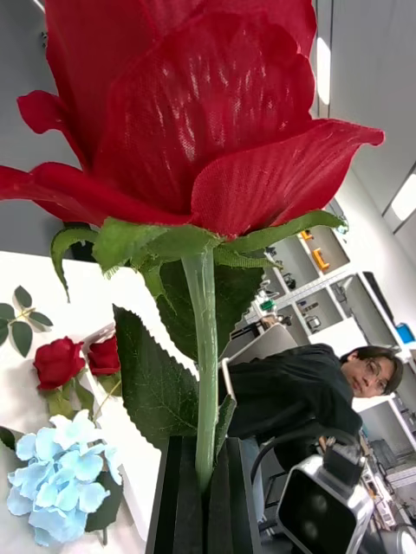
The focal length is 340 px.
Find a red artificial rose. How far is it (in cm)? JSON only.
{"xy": [58, 362], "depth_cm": 50.3}
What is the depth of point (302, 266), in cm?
568.1
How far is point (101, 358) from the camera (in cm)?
62.4
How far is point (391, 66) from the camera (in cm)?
359.5
